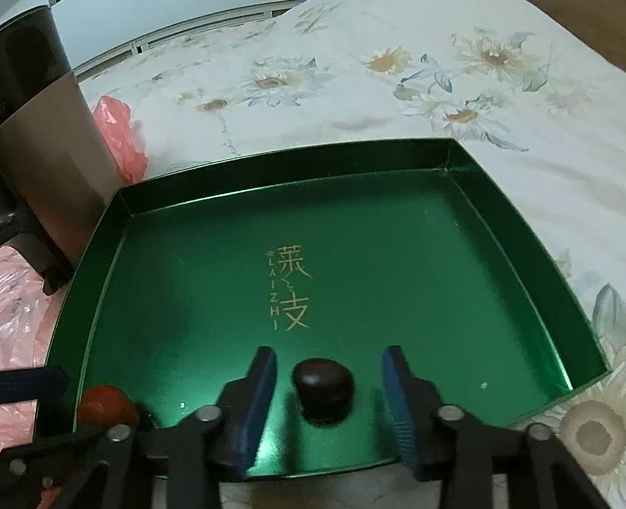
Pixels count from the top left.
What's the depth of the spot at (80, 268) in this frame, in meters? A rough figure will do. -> 0.17
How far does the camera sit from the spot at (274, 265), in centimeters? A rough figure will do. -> 20
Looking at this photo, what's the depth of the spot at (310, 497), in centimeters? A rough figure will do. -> 11
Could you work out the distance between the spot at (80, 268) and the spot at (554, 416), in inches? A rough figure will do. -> 12
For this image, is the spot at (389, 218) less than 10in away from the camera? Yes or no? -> yes
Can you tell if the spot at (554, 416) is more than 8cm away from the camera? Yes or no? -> yes
